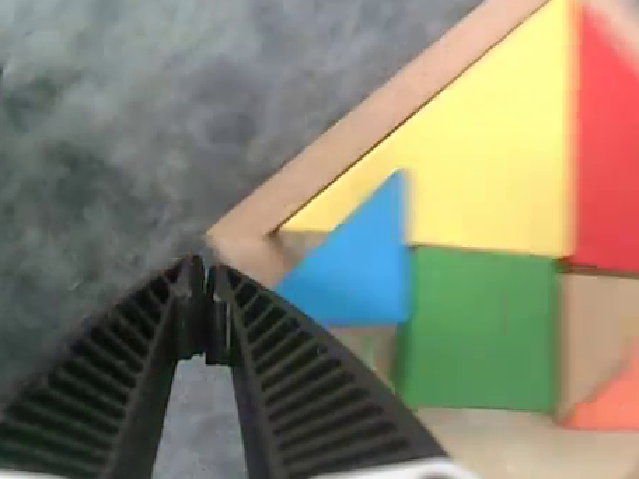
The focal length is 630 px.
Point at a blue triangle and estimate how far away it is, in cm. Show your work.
Pixel: (351, 265)
Edge pixels: (338, 227), (411, 306)
Size in pixels = √((411 − 338)² + (306 − 227)²) = 108 px
Real size ≈ 2.5 cm
Distance from the camera = focal length × real size ÷ size in pixels = 630 × 2.5 ÷ 108 = 14.6 cm
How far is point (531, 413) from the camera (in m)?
0.16
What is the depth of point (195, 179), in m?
0.16
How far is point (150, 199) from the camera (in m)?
0.16
